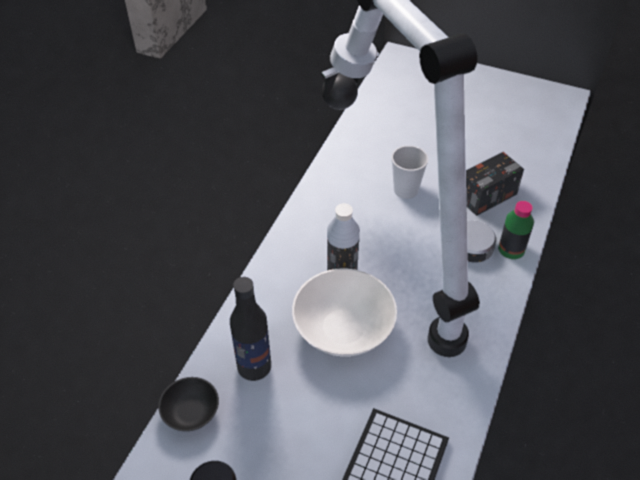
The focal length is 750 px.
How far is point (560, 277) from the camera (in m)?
2.206
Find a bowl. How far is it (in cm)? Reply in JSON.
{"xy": [188, 404], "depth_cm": 124.1}
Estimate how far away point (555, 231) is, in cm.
232.4
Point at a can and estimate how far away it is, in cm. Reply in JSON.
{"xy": [480, 241], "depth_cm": 143.0}
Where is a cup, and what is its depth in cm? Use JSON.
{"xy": [408, 178], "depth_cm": 149.6}
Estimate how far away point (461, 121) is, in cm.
103.3
